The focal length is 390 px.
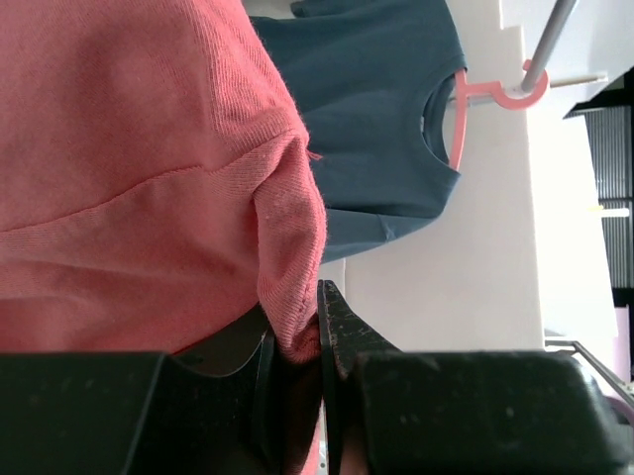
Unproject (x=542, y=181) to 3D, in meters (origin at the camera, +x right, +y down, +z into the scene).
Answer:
(1.092, -0.302, 1.888)

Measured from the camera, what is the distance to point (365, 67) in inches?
25.85

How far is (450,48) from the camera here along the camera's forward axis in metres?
0.611

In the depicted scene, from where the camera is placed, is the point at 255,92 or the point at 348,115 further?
the point at 348,115

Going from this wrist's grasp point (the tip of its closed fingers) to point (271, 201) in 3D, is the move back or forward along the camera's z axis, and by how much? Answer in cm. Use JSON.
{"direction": "back", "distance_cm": 4.4}

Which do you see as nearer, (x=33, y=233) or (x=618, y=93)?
(x=33, y=233)

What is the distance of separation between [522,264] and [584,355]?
137.5cm

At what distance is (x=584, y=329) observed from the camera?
186.0 cm

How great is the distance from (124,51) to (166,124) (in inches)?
1.23

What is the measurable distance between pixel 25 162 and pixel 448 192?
0.546m

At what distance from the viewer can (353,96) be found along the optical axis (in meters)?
0.655

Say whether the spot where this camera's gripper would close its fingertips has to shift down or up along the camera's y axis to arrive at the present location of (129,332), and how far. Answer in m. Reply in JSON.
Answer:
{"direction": "down", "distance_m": 0.021}

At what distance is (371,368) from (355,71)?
700 millimetres

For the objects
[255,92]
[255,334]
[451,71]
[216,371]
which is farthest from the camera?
[451,71]

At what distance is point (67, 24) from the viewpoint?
0.144m

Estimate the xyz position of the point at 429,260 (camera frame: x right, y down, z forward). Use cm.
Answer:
(22.7, 3.7, 80.4)

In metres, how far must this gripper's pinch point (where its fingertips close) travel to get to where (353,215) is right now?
0.473

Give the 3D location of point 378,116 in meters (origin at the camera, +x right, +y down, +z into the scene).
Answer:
(0.097, -0.210, 0.640)

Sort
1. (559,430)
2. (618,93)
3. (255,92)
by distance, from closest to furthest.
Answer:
(559,430) → (255,92) → (618,93)

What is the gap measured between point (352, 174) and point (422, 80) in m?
0.188

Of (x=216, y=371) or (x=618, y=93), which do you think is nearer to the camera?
(x=216, y=371)

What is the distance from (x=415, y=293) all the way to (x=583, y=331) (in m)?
1.537

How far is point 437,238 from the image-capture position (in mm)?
796

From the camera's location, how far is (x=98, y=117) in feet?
0.495

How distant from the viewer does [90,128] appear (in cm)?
15.3

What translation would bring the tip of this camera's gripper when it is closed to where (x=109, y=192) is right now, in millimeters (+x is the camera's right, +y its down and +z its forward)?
(-79, -37, 5)

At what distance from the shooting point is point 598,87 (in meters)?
1.444
